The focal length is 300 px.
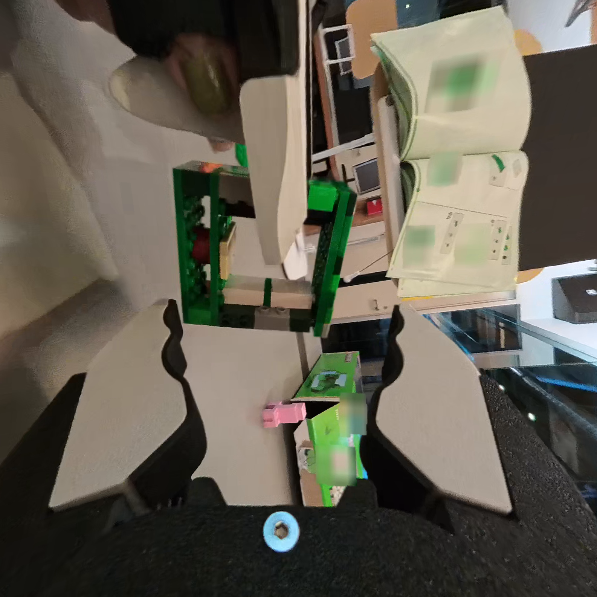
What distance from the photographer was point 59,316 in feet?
0.367

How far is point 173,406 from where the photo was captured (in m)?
0.072

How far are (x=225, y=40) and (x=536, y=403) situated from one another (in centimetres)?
538.0

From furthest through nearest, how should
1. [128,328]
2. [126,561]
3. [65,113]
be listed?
[65,113] → [128,328] → [126,561]

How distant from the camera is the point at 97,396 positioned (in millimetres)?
74

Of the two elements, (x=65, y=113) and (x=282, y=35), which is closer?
(x=282, y=35)

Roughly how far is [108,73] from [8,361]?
0.150m

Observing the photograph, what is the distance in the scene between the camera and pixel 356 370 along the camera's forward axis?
1.671 feet

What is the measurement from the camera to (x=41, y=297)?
0.107 m

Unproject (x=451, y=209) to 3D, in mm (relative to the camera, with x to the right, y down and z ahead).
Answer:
(197, -112, 418)

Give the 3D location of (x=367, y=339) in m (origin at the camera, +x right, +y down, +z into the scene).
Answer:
(0.910, 0.576, 4.074)

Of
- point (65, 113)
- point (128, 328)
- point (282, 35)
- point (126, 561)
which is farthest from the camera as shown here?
point (65, 113)

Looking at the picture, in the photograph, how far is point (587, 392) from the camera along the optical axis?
10.242ft

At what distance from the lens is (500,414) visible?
7.4 cm

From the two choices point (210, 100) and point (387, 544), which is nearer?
point (387, 544)

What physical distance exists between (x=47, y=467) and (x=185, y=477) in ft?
0.091

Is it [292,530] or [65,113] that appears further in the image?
[65,113]

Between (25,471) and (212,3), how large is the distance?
10.9 centimetres

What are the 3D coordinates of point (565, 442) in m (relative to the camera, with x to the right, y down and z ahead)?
(3.214, 1.772, 3.706)

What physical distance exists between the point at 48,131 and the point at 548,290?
4307mm

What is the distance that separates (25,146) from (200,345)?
13.0 cm

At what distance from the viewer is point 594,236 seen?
1.534ft

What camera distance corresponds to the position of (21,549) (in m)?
0.045
